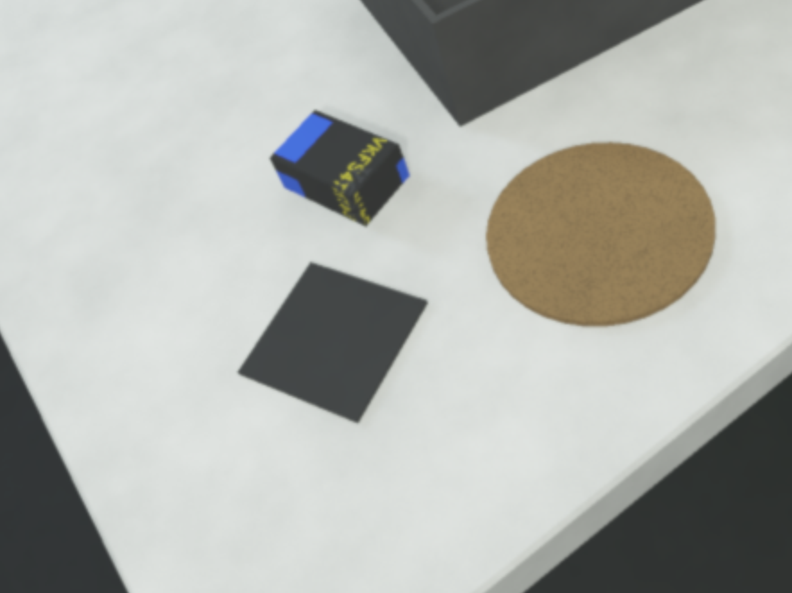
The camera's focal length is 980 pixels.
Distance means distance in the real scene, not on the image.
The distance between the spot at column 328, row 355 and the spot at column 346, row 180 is 3 inches.
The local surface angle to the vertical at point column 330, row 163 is 90°.
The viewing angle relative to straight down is 37°.
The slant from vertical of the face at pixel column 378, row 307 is 90°.
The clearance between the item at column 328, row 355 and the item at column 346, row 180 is 1 inch.
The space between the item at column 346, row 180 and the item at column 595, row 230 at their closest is 2 inches.
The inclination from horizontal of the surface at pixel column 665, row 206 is 0°.
